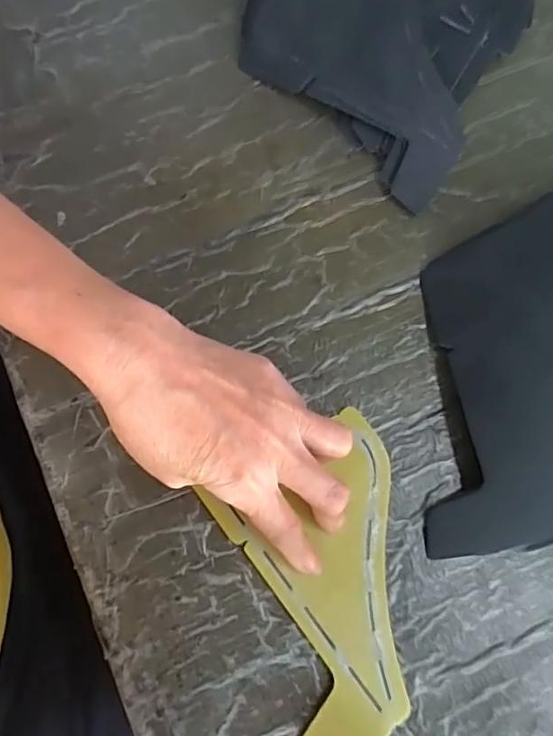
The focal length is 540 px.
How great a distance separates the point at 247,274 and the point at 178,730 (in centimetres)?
25.2

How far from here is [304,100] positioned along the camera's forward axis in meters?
0.37

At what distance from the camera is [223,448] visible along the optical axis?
0.24 meters

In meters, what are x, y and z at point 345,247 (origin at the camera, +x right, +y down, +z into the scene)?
(0.044, -0.079, 0.353)

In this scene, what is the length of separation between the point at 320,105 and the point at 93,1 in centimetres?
19.1

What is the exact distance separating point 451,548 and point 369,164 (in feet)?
0.81

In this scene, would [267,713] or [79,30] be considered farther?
[79,30]

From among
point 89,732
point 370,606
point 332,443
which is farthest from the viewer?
point 89,732

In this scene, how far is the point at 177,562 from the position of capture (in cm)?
29.5

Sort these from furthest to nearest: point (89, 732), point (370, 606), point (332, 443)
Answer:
point (89, 732)
point (370, 606)
point (332, 443)

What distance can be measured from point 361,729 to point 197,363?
200 millimetres

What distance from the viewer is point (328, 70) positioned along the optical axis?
1.178 feet

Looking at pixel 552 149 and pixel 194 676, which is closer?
pixel 194 676

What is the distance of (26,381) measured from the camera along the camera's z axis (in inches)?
12.20

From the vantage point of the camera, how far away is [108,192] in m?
0.35

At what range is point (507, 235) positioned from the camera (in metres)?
0.33

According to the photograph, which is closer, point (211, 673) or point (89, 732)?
point (211, 673)

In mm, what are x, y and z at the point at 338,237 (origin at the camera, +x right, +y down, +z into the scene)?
(39, -86, 354)

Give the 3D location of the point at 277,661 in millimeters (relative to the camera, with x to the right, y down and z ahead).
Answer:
(-1, 152, 290)

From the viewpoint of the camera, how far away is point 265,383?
258 millimetres

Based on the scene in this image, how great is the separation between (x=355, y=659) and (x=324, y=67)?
360 mm

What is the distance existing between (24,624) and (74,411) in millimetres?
178

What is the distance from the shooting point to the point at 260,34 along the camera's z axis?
367 millimetres
